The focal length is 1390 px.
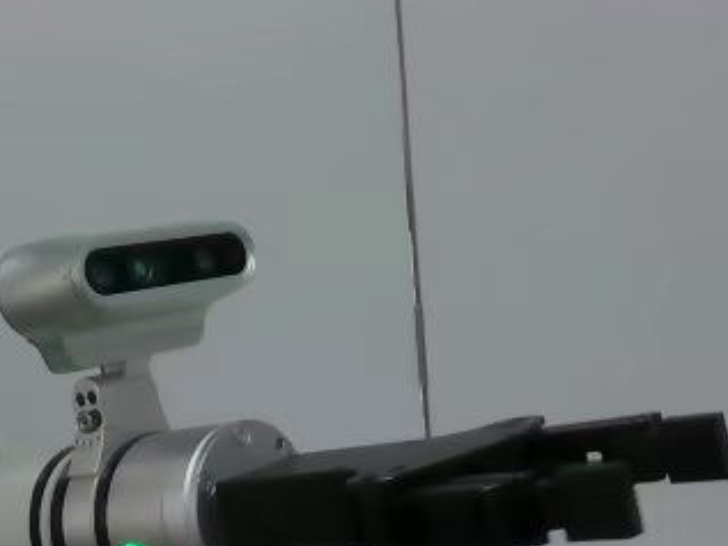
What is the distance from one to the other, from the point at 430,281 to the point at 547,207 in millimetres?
79

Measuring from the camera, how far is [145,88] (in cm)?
78.0

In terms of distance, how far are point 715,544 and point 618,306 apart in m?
0.148

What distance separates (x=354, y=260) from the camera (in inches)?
31.23

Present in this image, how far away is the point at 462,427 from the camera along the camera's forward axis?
0.802 metres

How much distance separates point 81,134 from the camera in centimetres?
77.8

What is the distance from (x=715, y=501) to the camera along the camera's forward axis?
814 mm

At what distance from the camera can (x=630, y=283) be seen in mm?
806

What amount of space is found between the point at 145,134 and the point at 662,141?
29.6 centimetres

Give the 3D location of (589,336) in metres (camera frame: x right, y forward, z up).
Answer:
(0.129, 0.805, -0.036)

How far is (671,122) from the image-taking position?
805mm

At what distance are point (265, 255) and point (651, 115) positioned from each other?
235 mm

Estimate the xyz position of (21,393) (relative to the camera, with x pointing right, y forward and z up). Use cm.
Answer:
(-19.3, 78.0, -6.8)

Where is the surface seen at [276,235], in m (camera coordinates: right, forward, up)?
(-0.050, 0.788, 0.022)

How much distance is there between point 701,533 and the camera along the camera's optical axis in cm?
81.6

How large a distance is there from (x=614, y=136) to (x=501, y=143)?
0.212 ft

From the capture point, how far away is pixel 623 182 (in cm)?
80.4

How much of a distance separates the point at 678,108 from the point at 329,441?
0.277 metres
